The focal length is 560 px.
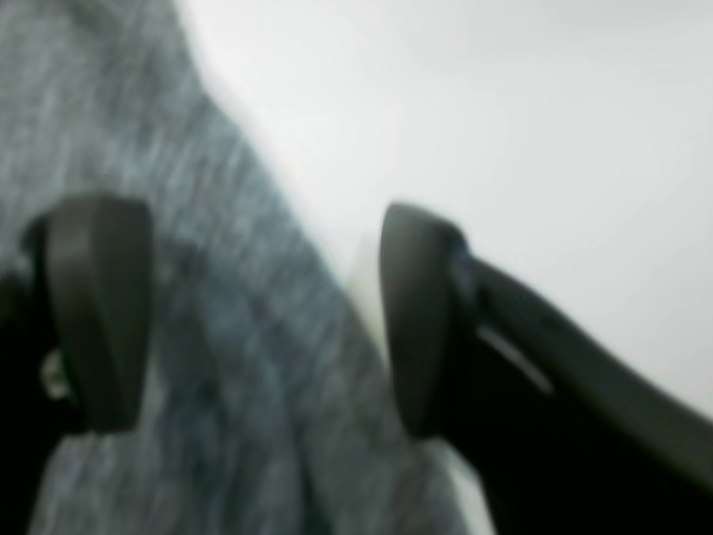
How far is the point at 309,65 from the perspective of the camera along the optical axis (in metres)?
0.129

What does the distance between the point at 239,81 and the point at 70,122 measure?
39 mm

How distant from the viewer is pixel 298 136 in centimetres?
12.6

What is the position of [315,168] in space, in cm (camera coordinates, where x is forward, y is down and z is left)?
(12.4, -2.2, 1.0)

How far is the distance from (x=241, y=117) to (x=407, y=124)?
3.6cm

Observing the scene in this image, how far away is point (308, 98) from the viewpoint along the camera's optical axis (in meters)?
0.127

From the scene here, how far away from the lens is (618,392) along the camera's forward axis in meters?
0.069

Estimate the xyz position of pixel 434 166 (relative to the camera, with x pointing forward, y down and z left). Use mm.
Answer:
(124, -21, -16)

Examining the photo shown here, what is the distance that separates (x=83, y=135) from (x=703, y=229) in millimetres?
128

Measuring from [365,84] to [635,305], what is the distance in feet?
0.233

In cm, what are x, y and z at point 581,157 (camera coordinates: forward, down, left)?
(12.3, -2.2, -4.4)

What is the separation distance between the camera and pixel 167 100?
0.384 feet

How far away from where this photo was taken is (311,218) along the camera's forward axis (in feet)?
0.382

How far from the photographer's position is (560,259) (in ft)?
0.393

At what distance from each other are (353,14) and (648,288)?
8.4cm

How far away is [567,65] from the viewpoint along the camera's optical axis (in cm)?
12.5

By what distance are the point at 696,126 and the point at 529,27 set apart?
0.038 m

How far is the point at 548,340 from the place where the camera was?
76mm
